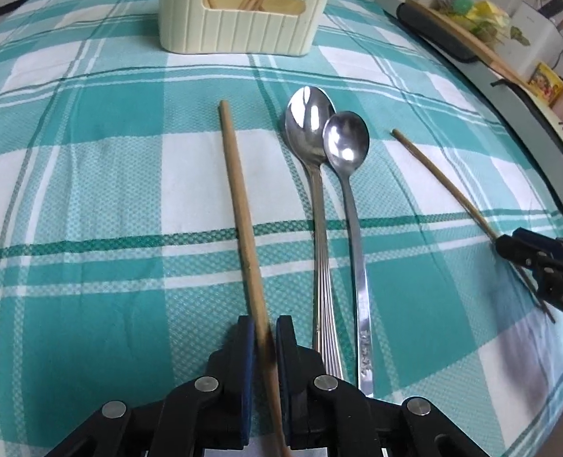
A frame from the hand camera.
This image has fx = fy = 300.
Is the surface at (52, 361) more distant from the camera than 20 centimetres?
no
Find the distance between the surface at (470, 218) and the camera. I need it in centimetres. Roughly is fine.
Its depth is about 21 centimetres.
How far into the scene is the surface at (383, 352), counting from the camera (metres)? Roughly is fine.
Close to 0.13 metres.
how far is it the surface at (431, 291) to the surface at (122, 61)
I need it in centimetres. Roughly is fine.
Just about 30 centimetres.
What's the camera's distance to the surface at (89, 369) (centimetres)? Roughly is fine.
9 centimetres from the camera.
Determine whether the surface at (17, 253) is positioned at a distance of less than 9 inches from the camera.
yes
